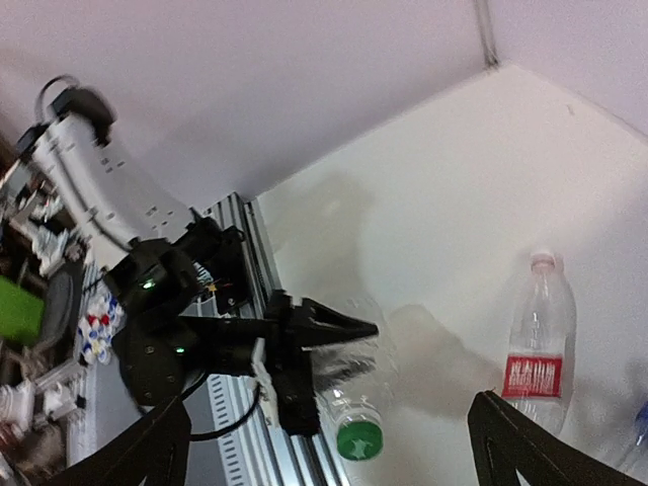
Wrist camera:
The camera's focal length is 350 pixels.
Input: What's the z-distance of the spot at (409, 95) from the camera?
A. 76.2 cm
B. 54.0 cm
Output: A
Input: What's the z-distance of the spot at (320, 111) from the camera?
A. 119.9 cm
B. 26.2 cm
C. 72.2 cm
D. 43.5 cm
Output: C
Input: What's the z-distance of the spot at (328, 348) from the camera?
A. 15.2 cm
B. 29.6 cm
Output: B
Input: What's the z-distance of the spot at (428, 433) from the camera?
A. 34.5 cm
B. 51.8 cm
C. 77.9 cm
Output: A
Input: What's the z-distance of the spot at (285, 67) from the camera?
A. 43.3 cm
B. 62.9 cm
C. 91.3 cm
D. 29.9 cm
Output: B
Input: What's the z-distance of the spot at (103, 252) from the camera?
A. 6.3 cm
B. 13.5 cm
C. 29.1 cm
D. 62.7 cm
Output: C
